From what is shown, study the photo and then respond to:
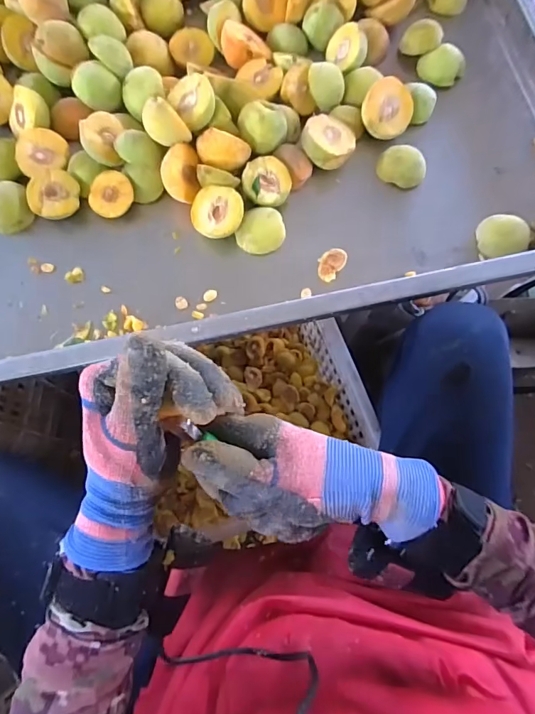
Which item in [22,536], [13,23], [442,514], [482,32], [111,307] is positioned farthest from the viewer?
[482,32]

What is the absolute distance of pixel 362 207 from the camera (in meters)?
0.55

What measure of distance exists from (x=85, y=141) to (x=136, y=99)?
90 millimetres

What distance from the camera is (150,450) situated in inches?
9.79

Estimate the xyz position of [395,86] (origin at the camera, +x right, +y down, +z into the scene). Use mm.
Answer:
(152, -322, 549)

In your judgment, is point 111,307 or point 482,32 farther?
point 482,32

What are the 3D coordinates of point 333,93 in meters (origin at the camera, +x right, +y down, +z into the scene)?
(0.081, -0.324, 0.565)

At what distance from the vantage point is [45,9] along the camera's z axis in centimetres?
53.9

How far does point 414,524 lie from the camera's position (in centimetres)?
26.6

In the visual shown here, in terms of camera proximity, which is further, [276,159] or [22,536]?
[276,159]

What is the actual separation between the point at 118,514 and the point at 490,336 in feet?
1.14

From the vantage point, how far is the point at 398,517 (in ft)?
0.89

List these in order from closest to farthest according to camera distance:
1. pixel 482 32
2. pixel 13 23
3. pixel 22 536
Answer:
1. pixel 22 536
2. pixel 13 23
3. pixel 482 32

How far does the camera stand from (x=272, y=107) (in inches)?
20.42

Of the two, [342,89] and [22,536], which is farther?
[342,89]

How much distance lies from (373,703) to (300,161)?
0.51 m

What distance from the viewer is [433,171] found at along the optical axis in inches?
22.35

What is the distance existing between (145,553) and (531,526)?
0.788ft

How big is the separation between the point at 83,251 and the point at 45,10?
0.973 feet

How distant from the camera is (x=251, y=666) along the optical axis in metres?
0.35

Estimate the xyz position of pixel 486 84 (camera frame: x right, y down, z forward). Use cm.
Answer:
(28.5, -35.6, 60.6)

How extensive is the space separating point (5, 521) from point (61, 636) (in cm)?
18.1

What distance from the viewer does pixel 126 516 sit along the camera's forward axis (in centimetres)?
26.7
